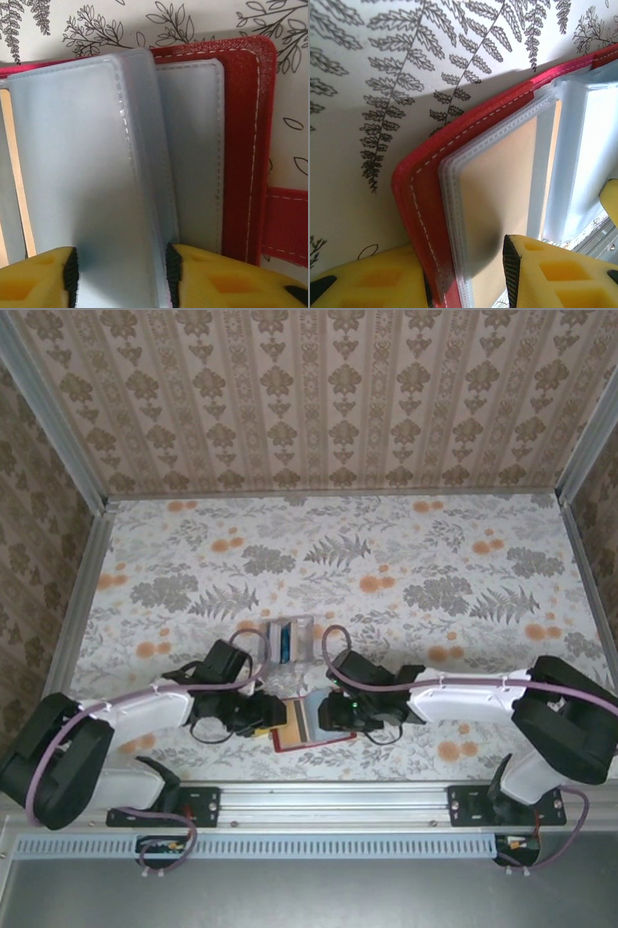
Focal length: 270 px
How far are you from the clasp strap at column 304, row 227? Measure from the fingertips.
0.056 m
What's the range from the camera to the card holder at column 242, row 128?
0.074 m
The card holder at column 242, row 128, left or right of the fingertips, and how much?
right: 0.032 m
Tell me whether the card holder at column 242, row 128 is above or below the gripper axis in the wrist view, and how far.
up: 0.047 m
